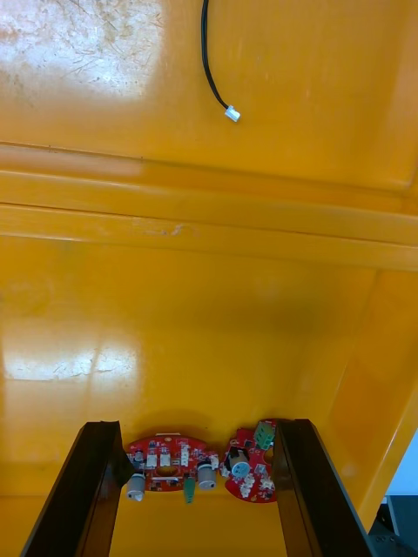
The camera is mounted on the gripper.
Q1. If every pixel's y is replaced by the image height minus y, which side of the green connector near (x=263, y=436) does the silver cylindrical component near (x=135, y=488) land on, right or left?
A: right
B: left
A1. B

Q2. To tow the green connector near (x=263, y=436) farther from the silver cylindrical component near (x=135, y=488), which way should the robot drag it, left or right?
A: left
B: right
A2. B

